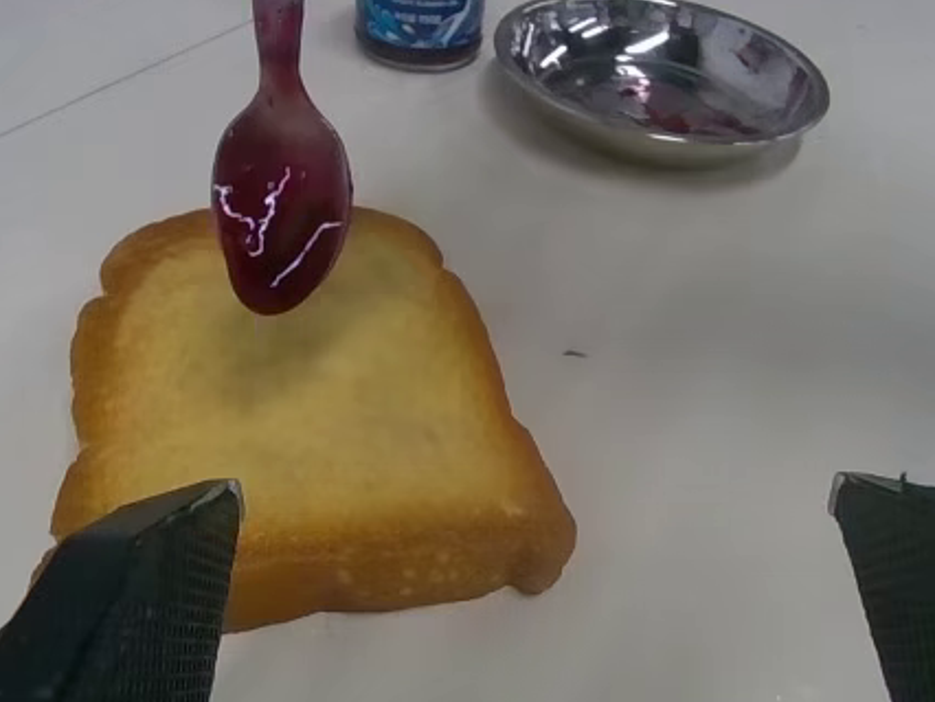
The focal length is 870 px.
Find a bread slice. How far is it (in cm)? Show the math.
Location: (306, 413)
Endpoints: (77, 438), (504, 384)
Size in pixels = sqrt((504 - 77)^2 + (438 - 384)^2) = 430 px
Real size ≈ 10.2 cm
Depth = focal length * real size / size in pixels = 870 * 10.2 / 430 = 20.6 cm
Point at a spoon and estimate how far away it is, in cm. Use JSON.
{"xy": [277, 163], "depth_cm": 16.4}
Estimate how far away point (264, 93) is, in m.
0.163
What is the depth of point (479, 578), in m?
0.191
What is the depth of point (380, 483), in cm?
19.4
